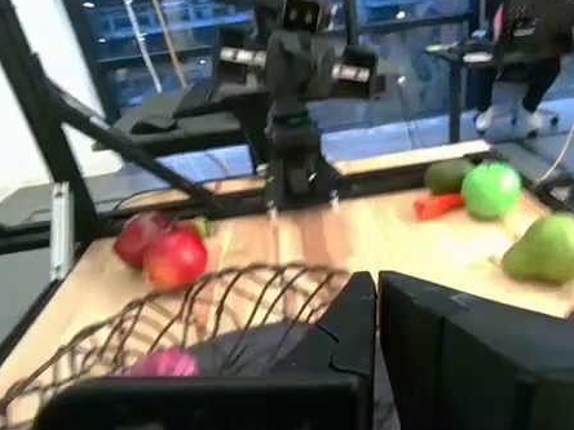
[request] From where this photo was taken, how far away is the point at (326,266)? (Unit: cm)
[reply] 55.2
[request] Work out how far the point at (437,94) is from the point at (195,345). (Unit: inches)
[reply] 144.4
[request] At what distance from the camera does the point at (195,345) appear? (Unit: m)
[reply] 0.460
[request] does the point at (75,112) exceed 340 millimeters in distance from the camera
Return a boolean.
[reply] True
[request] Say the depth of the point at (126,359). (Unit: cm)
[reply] 46.3
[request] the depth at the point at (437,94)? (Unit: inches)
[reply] 141.9
